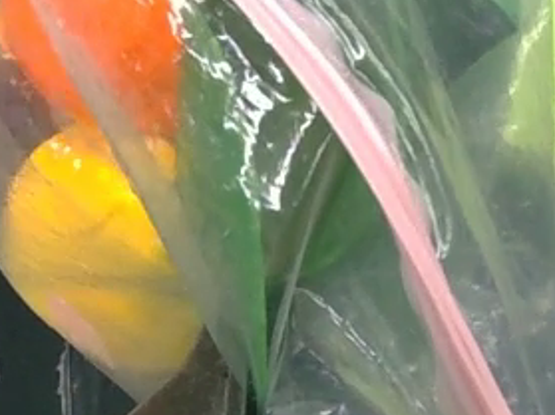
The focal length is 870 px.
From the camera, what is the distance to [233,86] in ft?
0.358

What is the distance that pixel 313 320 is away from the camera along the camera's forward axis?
4.25 inches

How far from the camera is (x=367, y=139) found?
0.324ft

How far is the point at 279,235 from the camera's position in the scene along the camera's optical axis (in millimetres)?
108

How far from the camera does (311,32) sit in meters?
0.103

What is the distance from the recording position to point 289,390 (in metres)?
0.100

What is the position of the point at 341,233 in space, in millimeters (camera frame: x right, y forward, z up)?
(8, 107, -3)

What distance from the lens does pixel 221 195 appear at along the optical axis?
111mm

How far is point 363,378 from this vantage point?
10.3 centimetres

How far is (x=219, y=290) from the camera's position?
0.112 meters
